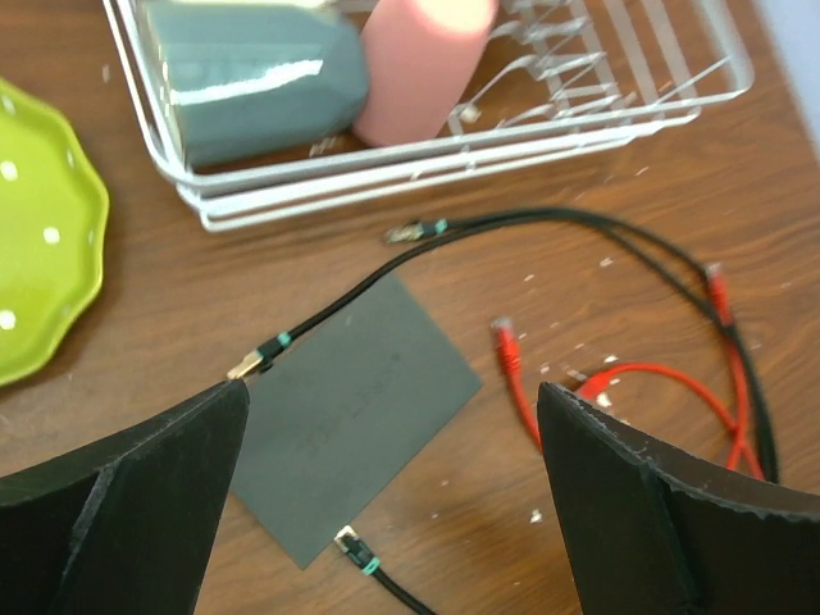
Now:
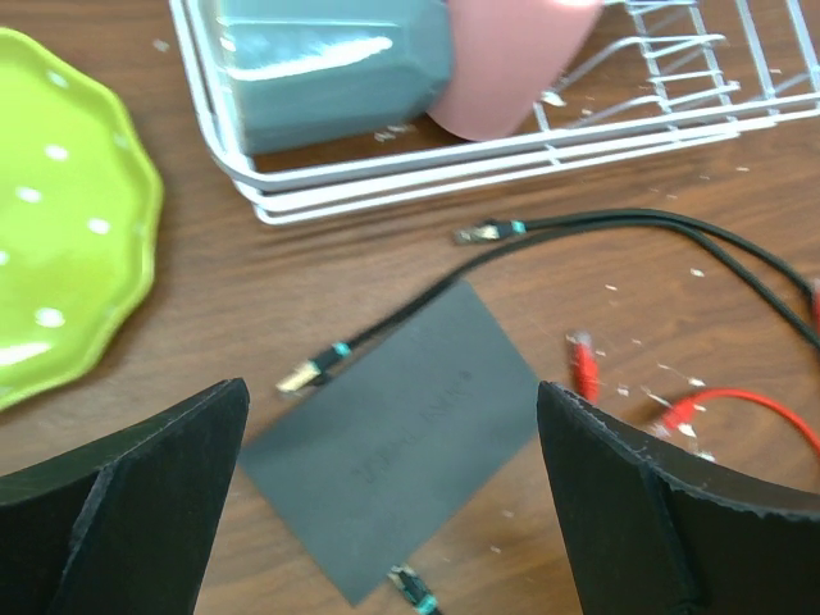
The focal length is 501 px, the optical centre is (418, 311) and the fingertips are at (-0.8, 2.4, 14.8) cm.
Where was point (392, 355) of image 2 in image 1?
[330, 343]
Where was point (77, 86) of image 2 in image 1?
[26, 111]
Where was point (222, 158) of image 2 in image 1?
[165, 168]
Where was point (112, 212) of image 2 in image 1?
[63, 223]
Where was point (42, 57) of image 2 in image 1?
out of view
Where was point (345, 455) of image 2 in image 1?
[290, 432]
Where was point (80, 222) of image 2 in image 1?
[32, 233]
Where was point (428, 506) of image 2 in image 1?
[368, 475]
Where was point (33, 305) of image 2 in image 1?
out of view
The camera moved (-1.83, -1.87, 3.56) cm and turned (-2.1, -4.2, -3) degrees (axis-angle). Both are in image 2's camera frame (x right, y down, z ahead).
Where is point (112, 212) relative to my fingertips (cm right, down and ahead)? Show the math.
Same point in image 1: (63, 223)
Lens distortion: small
Corrected for the turn = (63, 223) rotated by (2.1, 4.2, 3) degrees = (118, 192)
Shift in y = 192 - 212 = -20 px
Pixels from centre = 192 - 311 = -119 px
Depth = (focal length * move down - pixels from centre * move ahead) / shift = (501 * (-1.87) - (-119) * 3.56) / (-20) = (-936.87 - (-423.64)) / (-20) = -513.23 / (-20) = 25.7 cm
Right of the camera ~ -15.9 cm
Down from the camera ~ -5.1 cm
From the fingertips = (right, down, depth) - fingertips = (-15.9, -5.1, 25.7) - (-0.8, 2.4, 14.8) = (-15.1, -7.5, 10.9) cm
Between the fingers? no
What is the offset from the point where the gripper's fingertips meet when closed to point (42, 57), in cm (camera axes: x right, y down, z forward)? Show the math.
Same point in image 1: out of view, so can't triangulate
Depth ~ 24.6 cm
Right of the camera ~ -18.7 cm
Down from the camera ~ -12.7 cm
From the fingertips = (right, down, depth) - fingertips = (-18.7, -12.7, 24.6) - (-0.8, 2.4, 14.8) = (-17.9, -15.1, 9.8) cm
Between the fingers? no
